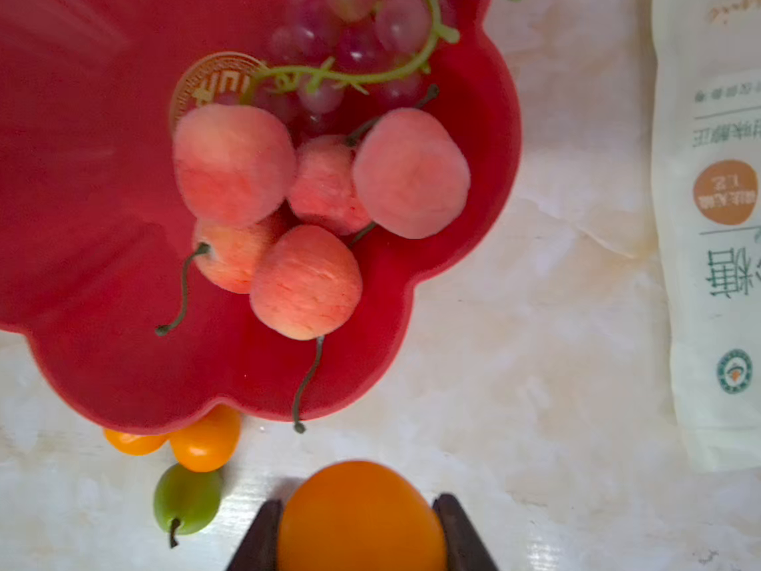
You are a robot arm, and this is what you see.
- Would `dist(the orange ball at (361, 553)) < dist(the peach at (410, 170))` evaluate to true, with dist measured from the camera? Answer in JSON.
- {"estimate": "yes"}
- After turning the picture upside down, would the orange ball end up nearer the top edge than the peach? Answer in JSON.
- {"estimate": "yes"}
